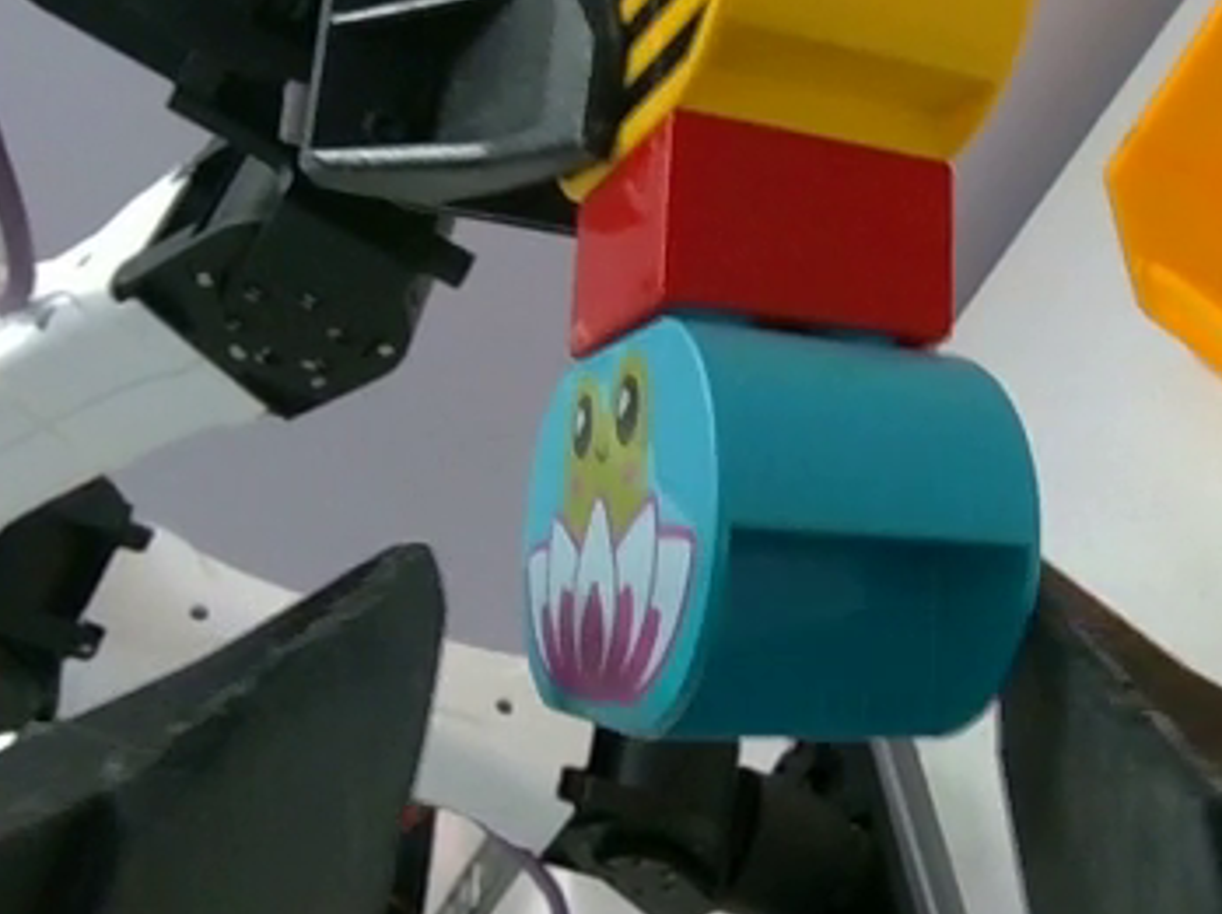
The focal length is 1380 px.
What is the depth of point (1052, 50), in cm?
75.6
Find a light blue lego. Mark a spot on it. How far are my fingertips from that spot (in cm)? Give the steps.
Where the fingertips would meet: pixel (709, 577), depth: about 14.9 cm
Light blue lego: pixel (782, 527), depth: about 11.2 cm
Forward = object depth - fingertip depth = 11.2 - 14.9 = -3.7 cm
Right of the fingertips: about 0.7 cm
Down from the fingertips: about -0.9 cm
Total distance = sqrt(forward^2 + right^2 + down^2) = sqrt((-3.7)^2 + 0.7^2 + (-0.9)^2) = 3.9 cm
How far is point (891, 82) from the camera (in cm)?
13.2
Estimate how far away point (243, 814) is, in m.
0.095
